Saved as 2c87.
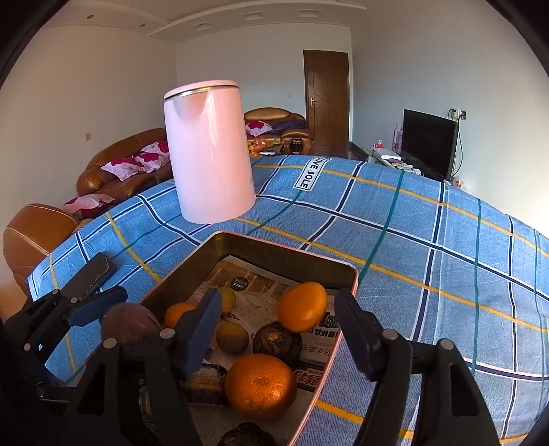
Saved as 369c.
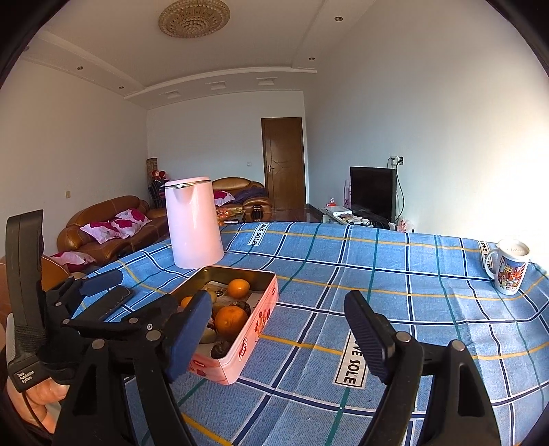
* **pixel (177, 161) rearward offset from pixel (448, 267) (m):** 3.571
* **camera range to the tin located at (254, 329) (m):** 0.252
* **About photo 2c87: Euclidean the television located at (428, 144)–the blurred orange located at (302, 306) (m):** 1.763
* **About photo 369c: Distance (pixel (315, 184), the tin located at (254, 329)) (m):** 4.029
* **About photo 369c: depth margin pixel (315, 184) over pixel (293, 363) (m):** 3.815
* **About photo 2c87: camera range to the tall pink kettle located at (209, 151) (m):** 0.264
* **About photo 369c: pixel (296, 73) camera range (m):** 2.996
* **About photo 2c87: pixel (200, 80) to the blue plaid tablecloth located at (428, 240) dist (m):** 4.572
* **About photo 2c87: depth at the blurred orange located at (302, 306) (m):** 0.142
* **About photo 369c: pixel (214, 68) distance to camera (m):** 2.637
